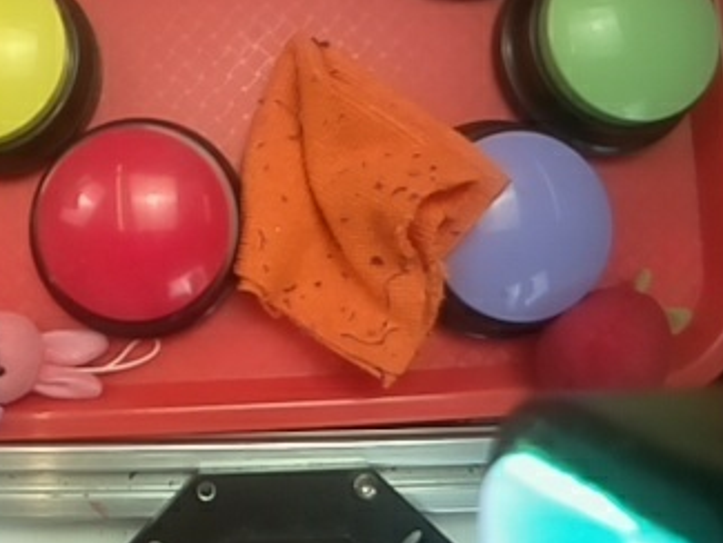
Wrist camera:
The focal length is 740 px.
1. Which is closer: the red button at (134, 223), point (595, 87)?
the red button at (134, 223)
2. How far back from the lens is point (32, 270)?
27.7cm
3. Could you work out the distance between point (32, 270) and the red button at (134, 223)?
5.7cm
4. how far away is point (466, 172) from the camera in this shot
26.8cm
5. Find the depth of point (294, 161).
27.5cm
